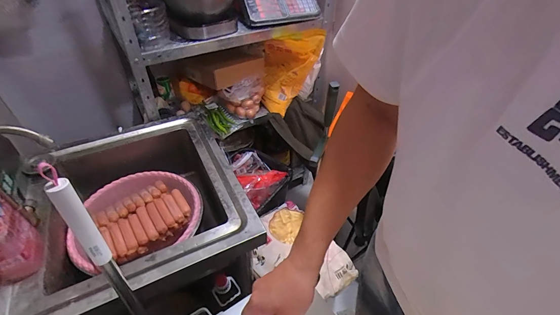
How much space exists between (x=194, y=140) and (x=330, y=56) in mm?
756

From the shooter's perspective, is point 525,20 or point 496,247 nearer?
point 525,20

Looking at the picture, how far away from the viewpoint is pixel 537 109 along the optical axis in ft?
0.57

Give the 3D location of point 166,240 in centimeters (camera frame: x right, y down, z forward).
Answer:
(-31.7, 23.2, 80.6)

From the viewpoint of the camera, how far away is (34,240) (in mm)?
639

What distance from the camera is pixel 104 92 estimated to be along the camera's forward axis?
4.834ft

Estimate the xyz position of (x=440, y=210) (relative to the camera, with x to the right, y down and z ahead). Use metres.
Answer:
(0.151, 0.050, 0.270)

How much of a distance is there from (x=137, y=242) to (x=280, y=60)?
0.96 m

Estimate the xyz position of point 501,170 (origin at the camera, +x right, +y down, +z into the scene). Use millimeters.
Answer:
(156, 9, 202)

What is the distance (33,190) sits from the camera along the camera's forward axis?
81.2 cm

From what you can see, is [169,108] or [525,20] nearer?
[525,20]

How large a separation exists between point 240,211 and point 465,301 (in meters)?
0.55

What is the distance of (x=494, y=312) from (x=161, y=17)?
100.6 cm

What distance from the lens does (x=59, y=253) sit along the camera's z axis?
2.406ft

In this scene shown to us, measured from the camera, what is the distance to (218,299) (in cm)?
105.8

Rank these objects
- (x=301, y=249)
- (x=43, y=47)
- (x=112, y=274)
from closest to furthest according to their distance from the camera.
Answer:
(x=301, y=249) → (x=112, y=274) → (x=43, y=47)

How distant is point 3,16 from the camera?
924 mm

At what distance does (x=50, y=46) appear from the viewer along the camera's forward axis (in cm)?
115.4

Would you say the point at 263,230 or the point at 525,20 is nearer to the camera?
the point at 525,20

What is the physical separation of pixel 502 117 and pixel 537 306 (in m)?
0.13

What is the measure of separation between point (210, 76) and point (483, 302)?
125.4 cm

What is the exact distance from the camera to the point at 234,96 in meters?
1.22

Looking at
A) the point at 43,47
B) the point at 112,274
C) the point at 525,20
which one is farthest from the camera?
the point at 43,47
